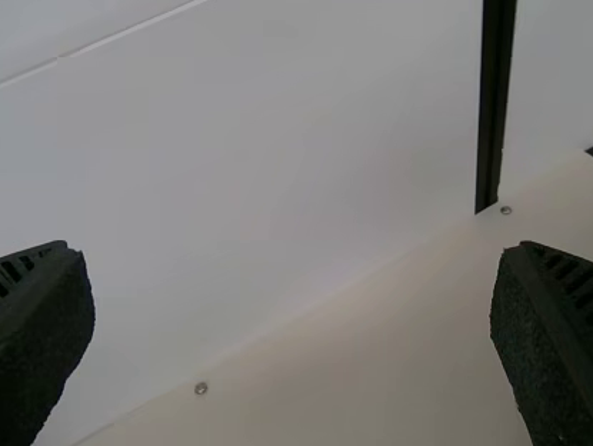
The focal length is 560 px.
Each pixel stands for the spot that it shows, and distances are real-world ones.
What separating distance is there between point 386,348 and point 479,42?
13.43 inches

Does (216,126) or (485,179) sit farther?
(485,179)

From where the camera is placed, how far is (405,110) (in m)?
0.549

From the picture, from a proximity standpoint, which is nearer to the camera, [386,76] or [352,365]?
[386,76]

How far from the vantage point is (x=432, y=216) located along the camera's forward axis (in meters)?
0.677

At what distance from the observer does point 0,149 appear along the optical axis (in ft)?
1.307

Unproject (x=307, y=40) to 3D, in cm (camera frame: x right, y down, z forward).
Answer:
(1.0, -14.9, 45.1)

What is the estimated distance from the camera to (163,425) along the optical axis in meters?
0.623

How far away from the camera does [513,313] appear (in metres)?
0.102

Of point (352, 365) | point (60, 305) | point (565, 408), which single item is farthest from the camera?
point (352, 365)

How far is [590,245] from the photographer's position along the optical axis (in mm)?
653

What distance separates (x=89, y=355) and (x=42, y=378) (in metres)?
0.497

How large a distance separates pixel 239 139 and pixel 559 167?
1.587 ft

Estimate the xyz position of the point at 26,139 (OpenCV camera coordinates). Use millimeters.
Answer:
(-190, -59, 402)

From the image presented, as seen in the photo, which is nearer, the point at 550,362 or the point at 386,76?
the point at 550,362

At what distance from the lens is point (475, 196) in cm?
69.3

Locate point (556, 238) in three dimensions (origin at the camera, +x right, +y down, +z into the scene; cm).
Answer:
(32.3, 1.9, 67.1)

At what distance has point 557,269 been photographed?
98 mm

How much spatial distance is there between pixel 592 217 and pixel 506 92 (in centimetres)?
21.4

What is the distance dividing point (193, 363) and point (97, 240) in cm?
22.0

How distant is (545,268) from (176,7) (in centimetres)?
36.1

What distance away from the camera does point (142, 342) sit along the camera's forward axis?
579mm

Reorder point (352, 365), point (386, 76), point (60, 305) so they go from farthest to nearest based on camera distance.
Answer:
point (352, 365) > point (386, 76) > point (60, 305)
